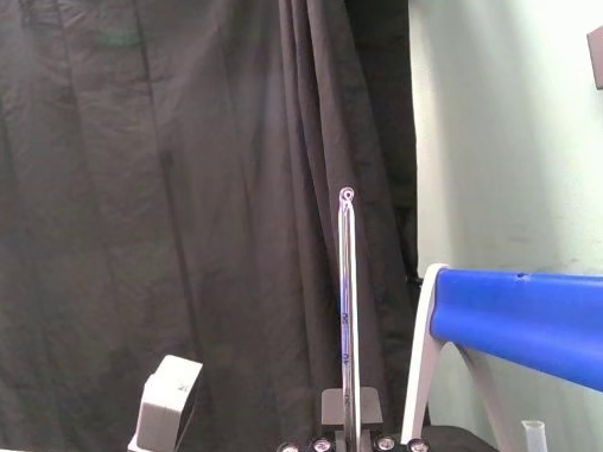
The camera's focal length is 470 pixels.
Q1. How far apart, point to point, are pixel x=318, y=336 and pixel x=158, y=356, in m? No need to be exact.
A1. approximately 0.44 m

Q2. Give me the direct distance from pixel x=512, y=208 to pixel x=129, y=174. (in m) No need to be exact.
A2. approximately 0.90 m

Q3. Measure pixel x=300, y=396 to pixel x=368, y=358, straight line. (in m) No need to be exact.
A3. approximately 0.29 m

Q4. Who's farther from the camera here, pixel x=129, y=174 or pixel x=318, y=336?
A4. pixel x=129, y=174

Q5. Pixel x=512, y=208 further away than pixel x=300, y=396?
A5. no

